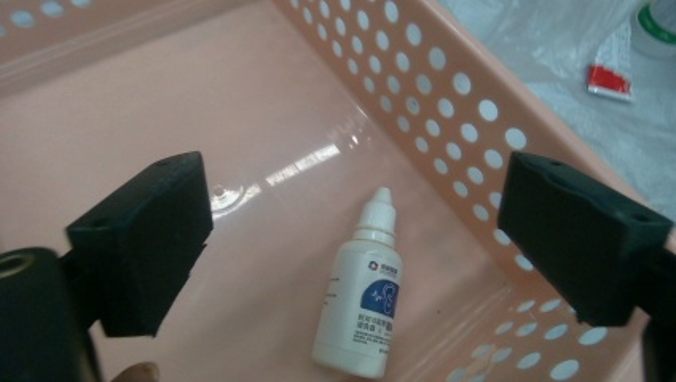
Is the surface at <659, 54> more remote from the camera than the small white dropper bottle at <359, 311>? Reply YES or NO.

YES

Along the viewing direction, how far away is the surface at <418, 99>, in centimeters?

16.3 centimeters

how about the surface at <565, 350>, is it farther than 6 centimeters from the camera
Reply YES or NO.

YES

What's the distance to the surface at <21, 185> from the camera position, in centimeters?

17.5 centimeters

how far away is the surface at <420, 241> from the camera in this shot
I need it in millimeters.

183 millimeters

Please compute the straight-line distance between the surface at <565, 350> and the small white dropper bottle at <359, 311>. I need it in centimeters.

7.0 centimeters

